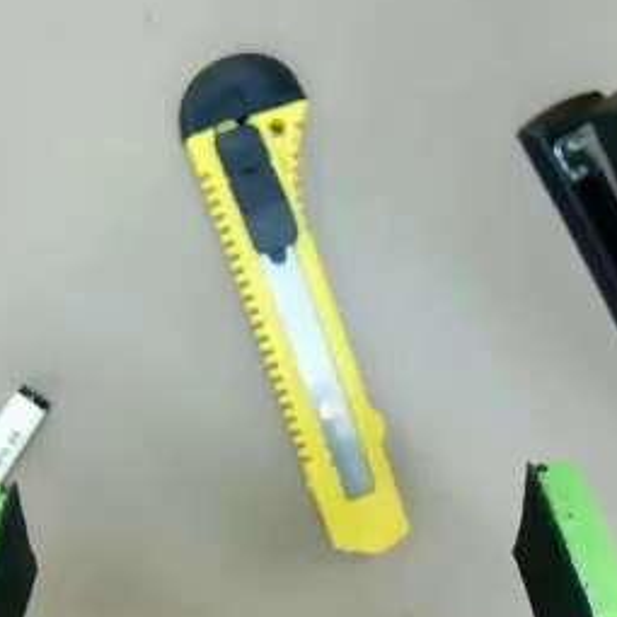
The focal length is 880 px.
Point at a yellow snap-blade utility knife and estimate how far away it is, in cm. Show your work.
Location: (245, 107)
Edge pixels: (229, 56), (347, 550)
Size in pixels = √((347 − 229)² + (550 − 56)²) = 508 px
Physical size ≈ 14.4 cm
Distance from the camera = focal length × physical size / size in pixels = 880 × 14.4 / 508 = 24.9 cm
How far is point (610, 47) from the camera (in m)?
0.271
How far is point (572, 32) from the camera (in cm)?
27.0
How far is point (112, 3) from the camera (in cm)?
25.3
